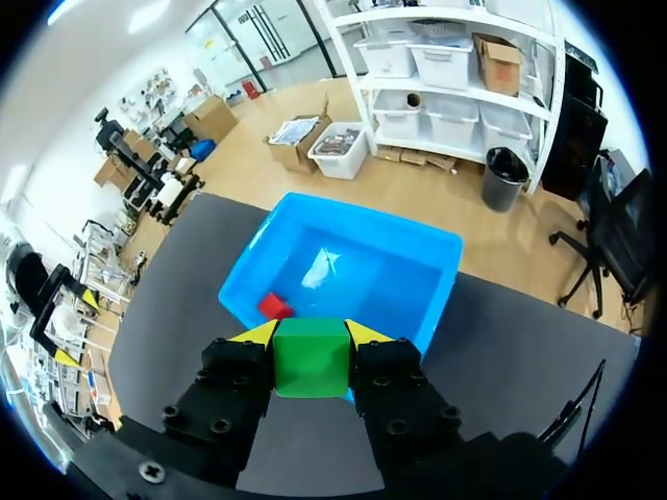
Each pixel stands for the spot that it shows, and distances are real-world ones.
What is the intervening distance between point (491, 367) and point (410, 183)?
1234mm

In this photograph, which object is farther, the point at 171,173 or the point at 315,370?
the point at 171,173

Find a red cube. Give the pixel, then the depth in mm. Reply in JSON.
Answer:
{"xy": [276, 307], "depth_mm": 254}

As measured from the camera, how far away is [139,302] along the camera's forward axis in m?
0.423

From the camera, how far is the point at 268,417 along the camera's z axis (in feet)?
0.686

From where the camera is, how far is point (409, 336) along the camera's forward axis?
0.680ft

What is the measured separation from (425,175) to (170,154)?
12.002 ft

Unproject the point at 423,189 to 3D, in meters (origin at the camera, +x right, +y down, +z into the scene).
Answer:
(0.600, -0.319, 1.170)

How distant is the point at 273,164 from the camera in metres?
1.783

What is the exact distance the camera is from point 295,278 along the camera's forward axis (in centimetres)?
29.9

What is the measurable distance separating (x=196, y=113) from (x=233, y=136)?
0.721 metres

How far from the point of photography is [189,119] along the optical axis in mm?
2432

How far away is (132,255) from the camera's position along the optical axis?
2.142m

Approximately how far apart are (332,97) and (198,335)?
2605 mm

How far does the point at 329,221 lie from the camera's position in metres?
0.285

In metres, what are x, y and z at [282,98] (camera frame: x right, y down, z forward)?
(-0.560, -2.123, 2.689)

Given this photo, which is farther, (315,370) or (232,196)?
(232,196)

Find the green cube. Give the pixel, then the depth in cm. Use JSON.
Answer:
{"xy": [312, 355], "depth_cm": 9.3}

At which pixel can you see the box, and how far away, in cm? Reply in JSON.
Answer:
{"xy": [344, 274], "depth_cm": 27.5}

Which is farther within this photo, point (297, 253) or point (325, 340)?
point (297, 253)
